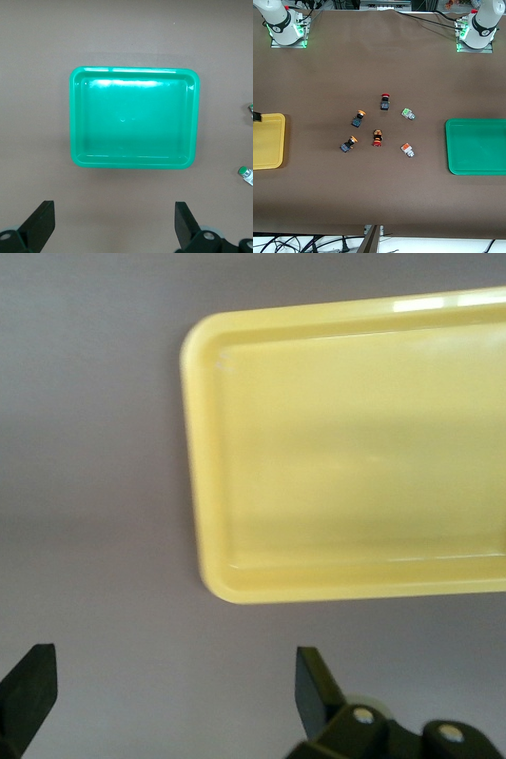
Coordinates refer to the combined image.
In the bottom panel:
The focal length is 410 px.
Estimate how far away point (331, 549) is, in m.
0.41
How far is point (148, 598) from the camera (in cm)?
43.8
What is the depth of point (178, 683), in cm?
47.5
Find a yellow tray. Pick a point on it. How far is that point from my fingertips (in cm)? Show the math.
Where the fingertips would meet: at (180, 656), depth ≈ 16.4 cm
Yellow tray: at (363, 442), depth ≈ 37.1 cm
Forward = object depth − fingertip depth = 37.1 − 16.4 = 20.7 cm
Right of the fingertips ≈ 15.3 cm
Down from the fingertips ≈ -11.9 cm
Straight-line distance = √(forward² + right² + down²) = √(20.7² + 15.3² + (-11.9)²) = 28.4 cm
